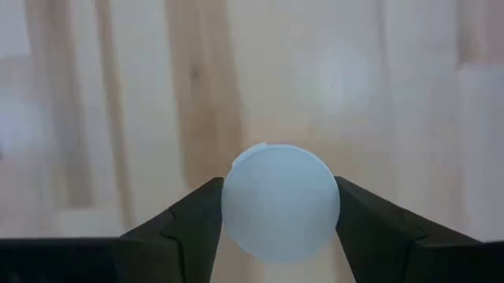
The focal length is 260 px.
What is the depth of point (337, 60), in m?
0.159
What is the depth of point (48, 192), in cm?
16.4
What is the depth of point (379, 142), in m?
0.161
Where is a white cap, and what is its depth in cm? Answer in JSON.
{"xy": [280, 192], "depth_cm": 9.4}
